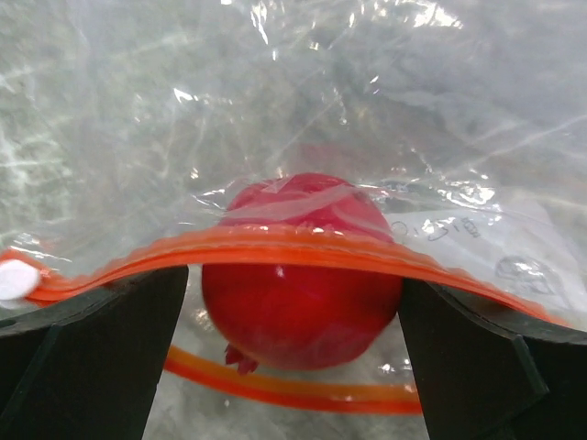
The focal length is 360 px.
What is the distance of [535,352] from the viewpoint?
2.30 inches

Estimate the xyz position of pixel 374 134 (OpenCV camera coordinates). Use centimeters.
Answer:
(4.2, -4.8, 20.4)

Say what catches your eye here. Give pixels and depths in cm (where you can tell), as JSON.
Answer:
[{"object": "orange zip strip", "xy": [293, 242]}, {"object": "red fruit", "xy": [298, 293], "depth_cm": 11.5}]

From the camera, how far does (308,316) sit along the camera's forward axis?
11.6 centimetres

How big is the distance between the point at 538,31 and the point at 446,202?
129 millimetres

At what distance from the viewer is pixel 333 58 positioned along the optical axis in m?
0.220

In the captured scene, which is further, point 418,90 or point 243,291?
point 418,90

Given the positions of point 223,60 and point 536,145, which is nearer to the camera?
point 536,145

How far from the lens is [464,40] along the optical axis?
219 mm

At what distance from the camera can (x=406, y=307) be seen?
130 mm

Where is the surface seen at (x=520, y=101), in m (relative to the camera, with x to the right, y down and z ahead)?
(0.127, -0.068, 0.206)

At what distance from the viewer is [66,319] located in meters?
0.080

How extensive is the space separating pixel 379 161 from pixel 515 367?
14.8 centimetres

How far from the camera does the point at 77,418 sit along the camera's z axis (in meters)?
0.080

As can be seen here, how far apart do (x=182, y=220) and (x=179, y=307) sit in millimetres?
65

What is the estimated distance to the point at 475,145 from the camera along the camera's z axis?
0.656 feet

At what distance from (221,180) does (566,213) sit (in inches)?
7.27

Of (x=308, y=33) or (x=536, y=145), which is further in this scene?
(x=308, y=33)
